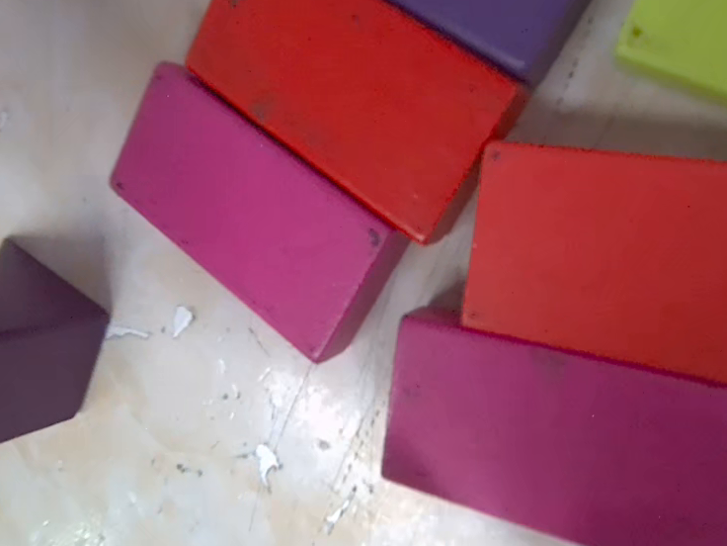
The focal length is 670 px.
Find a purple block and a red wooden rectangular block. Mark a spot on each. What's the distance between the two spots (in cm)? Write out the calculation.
Purple block: pixel (649, 464), depth ≈ 10.3 cm
Red wooden rectangular block: pixel (385, 102), depth ≈ 11.8 cm
Offset across the image ≈ 6.8 cm
Depth offset = 11.8 − 10.3 = 1.5 cm
Straight-line distance = √(offset across the image² + depth offset²) = √(6.8² + 1.5²) = 7.0 cm
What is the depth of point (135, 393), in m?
0.168
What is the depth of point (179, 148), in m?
0.138
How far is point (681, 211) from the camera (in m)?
0.100
